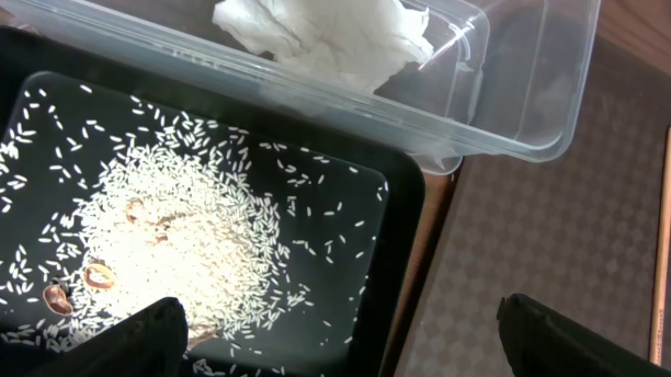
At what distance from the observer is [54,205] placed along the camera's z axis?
8.77 inches

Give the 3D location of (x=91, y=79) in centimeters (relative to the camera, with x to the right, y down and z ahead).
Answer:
(-15.5, -6.9, 22.6)

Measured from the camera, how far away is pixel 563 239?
301 mm

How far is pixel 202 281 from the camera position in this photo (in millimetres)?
239

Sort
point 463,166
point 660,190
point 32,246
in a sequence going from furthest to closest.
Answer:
point 660,190 → point 463,166 → point 32,246

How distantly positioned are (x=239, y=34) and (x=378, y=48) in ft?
0.300

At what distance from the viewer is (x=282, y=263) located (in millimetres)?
251

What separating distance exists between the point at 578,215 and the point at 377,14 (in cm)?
24.0

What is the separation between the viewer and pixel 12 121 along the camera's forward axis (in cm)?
22.0

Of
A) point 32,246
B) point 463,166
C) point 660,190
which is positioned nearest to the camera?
point 32,246

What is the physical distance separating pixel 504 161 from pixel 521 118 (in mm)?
87

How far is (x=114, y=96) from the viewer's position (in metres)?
0.232

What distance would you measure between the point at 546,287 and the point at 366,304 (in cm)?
16.0

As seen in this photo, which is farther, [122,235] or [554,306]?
[554,306]

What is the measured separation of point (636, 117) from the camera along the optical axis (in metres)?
0.322

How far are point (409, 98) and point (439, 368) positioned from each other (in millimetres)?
211

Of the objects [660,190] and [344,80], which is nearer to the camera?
[344,80]

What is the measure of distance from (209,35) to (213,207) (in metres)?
0.117

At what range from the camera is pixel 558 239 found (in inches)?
11.82

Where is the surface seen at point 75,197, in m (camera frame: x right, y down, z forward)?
(-0.165, 0.006, 0.225)

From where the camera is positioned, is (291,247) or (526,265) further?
(526,265)

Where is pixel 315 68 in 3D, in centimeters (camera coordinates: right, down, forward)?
(-1.3, -7.9, 23.5)

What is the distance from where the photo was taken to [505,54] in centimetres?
24.8
